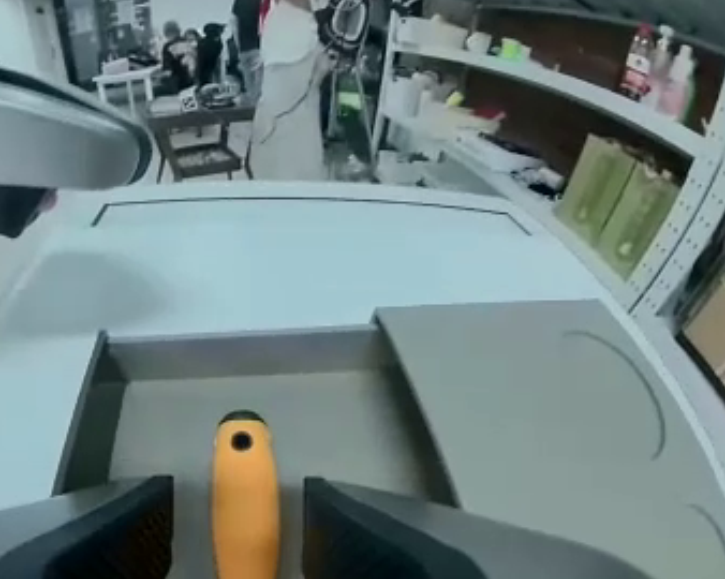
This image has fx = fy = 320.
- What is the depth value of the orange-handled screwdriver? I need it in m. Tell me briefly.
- The depth at the orange-handled screwdriver is 0.088 meters.
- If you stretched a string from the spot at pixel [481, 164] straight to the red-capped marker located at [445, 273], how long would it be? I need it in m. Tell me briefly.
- No red-capped marker in view, so I can't say.
